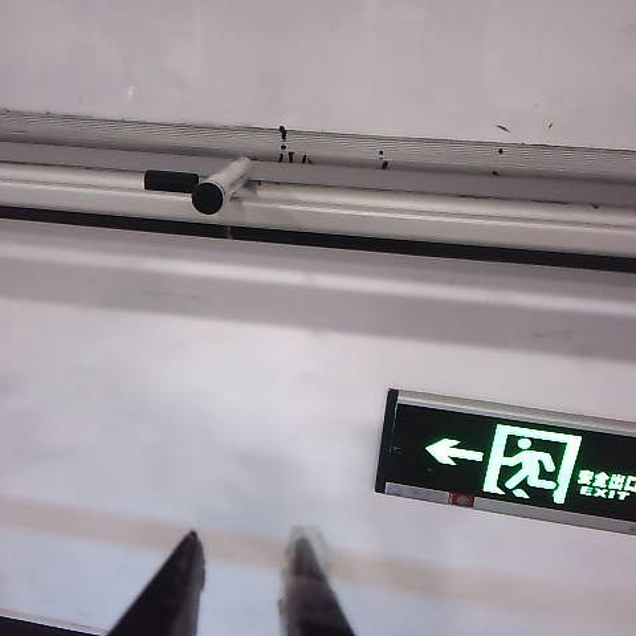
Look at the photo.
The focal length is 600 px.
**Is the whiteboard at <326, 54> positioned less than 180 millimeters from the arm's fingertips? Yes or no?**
No

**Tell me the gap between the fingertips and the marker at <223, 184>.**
216 millimeters

